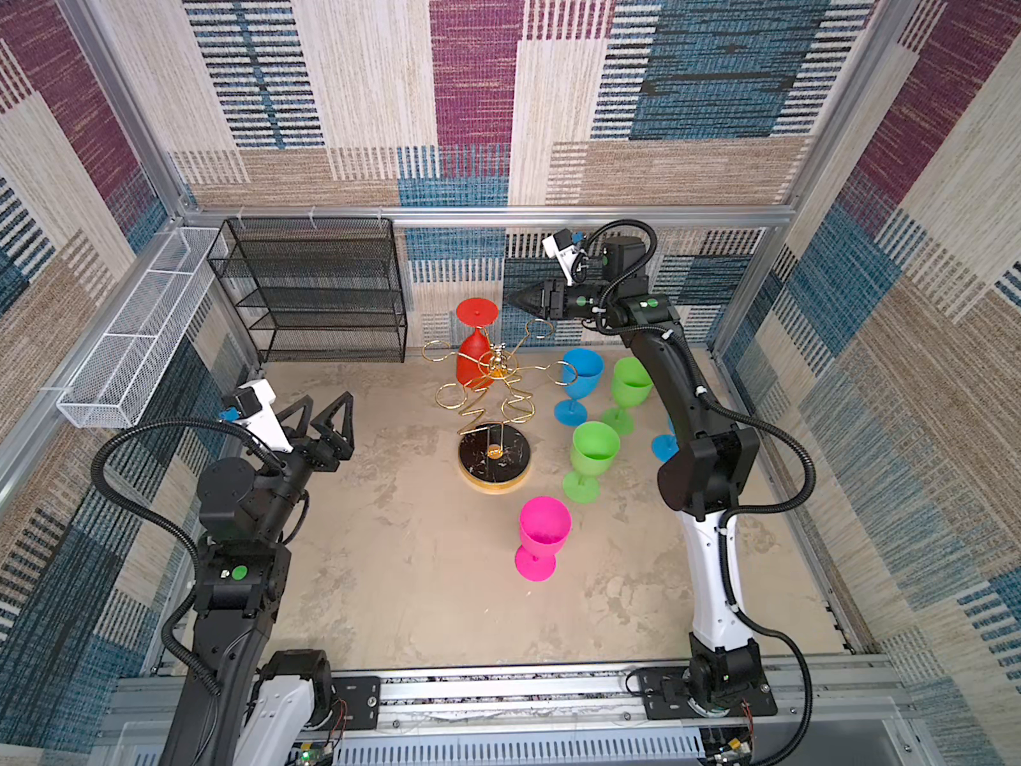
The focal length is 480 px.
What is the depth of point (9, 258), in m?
0.603
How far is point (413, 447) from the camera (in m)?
1.051
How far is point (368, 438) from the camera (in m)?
1.065
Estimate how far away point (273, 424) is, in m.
0.569
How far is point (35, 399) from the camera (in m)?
0.634
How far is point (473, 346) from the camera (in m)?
0.906
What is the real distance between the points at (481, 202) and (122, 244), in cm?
63.7
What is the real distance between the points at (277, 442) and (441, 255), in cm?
63.0
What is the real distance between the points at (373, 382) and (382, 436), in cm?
16.2
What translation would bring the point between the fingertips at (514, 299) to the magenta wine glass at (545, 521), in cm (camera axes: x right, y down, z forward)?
4.6, 37.7, -6.0
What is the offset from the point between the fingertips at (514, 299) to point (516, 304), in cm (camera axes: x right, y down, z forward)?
0.1, 1.5, -3.5
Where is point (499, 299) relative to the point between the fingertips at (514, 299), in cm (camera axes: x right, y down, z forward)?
-2.4, -0.7, 3.2
